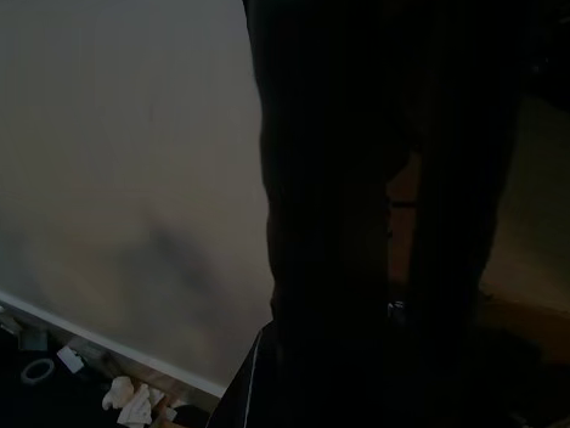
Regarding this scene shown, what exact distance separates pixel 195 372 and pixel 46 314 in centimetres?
35.6

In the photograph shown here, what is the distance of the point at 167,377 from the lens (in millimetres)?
810

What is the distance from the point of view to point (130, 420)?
82.1 cm

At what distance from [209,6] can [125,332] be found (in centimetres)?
61.6

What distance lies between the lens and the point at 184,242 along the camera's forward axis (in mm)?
514

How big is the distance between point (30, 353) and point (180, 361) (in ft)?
1.346

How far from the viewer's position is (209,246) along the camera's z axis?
494 millimetres

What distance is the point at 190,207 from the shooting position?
0.466 meters

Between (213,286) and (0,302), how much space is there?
671 millimetres

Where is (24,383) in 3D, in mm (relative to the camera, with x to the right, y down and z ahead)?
(-495, 322, 928)

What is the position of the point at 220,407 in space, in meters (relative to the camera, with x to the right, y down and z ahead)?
(-0.011, 0.032, 0.079)

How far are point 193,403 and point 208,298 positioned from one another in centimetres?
33.8

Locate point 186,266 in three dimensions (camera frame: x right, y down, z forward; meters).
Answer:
(-0.110, 0.058, 0.543)

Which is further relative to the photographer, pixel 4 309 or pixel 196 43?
pixel 4 309

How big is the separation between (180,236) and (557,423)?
1.970 ft

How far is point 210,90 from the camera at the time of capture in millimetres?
355

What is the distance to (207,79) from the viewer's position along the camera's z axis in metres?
0.350

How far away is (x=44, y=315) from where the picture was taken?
3.069ft

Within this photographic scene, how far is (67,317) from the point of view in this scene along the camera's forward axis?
895mm
